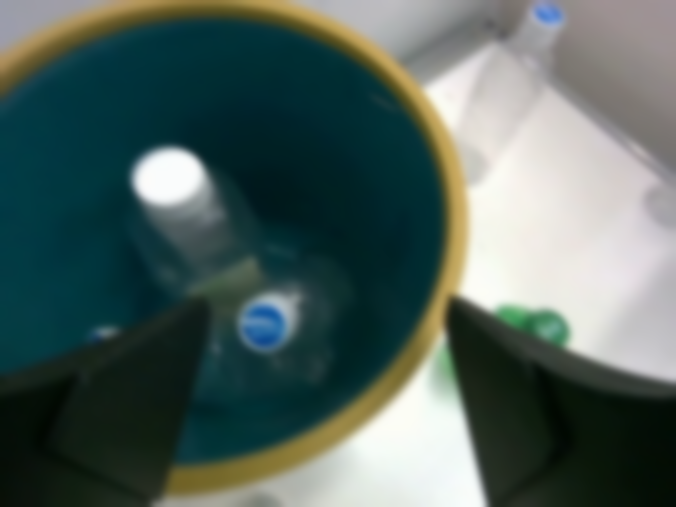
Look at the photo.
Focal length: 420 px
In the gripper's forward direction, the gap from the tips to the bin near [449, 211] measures 57 mm.
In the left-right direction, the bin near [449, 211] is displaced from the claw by 57 mm right.
